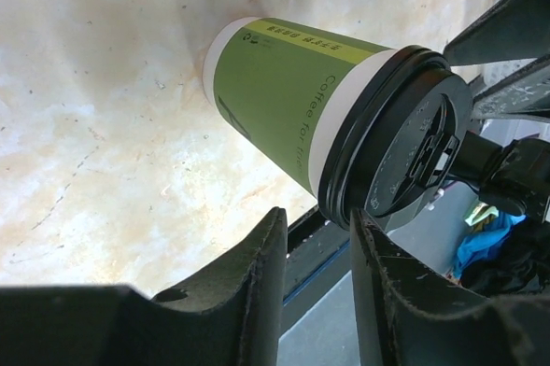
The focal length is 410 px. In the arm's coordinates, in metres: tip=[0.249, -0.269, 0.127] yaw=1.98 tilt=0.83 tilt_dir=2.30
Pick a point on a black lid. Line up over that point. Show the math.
Black lid: at (408, 117)
Going straight down, the gripper lands at: (162, 110)
Gap right in the picture ≈ 0.039 m
Gap up in the picture ≈ 0.029 m
Picture right, in the arm's axes = (cos(yaw), sin(yaw)) = (cos(1.98), sin(1.98)) = (-0.398, 0.917)
Picture up, in the arm's axes = (-sin(yaw), cos(yaw)) = (-0.917, -0.398)
Move = gap right × picture right + gap up × picture up = 0.039 × (-0.398, 0.917) + 0.029 × (-0.917, -0.398) = (-0.042, 0.024) m
Goal = tip + move = (0.249, -0.269) + (-0.042, 0.024) = (0.207, -0.245) m
Length of the move = √((-0.042)² + 0.024²) = 0.048 m
Lined up before moving (within 0.02 m)? 0.048 ≥ 0.02, so no
